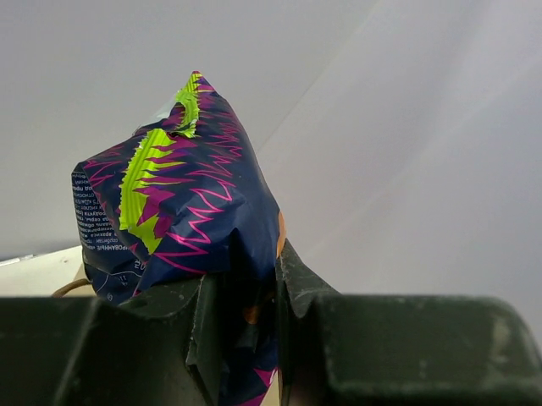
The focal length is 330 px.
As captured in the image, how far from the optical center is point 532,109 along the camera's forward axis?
476mm

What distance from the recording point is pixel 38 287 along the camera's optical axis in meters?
0.482

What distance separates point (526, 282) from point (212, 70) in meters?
0.575

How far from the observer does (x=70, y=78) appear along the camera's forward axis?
0.332 m

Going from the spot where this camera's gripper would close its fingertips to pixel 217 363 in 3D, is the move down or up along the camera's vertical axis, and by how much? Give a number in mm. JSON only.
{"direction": "down", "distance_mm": 30}

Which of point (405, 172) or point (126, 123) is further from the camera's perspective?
point (405, 172)

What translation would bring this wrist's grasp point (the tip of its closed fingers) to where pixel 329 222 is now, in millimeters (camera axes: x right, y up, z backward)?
(139, -16, -532)

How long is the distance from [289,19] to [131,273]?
46.9 centimetres

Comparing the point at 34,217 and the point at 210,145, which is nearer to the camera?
the point at 210,145

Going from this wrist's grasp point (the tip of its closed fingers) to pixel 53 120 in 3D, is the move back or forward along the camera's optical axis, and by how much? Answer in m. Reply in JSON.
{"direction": "forward", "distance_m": 0.208}

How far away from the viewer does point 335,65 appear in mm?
623

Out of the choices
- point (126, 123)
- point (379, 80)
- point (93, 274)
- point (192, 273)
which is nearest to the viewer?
point (192, 273)

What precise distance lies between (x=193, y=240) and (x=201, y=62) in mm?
398

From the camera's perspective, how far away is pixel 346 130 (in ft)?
2.075

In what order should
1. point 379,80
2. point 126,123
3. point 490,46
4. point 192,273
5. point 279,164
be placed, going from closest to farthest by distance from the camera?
point 192,273 → point 126,123 → point 490,46 → point 379,80 → point 279,164

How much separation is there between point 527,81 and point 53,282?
75.7cm

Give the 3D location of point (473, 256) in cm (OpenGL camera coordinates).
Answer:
(35.1, -8.5, -55.3)

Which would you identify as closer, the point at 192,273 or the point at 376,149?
the point at 192,273

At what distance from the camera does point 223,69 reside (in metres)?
0.465

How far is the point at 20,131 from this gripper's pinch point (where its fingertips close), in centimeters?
32.9

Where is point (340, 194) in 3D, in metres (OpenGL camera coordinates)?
(0.150, 0.024, -0.661)

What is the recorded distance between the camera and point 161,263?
0.291 feet

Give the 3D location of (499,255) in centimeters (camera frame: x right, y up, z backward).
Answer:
(38.0, -8.0, -53.2)

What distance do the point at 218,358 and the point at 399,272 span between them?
23.42 inches

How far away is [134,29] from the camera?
0.335 m

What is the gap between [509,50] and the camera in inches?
18.82

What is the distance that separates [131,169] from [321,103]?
60.2cm
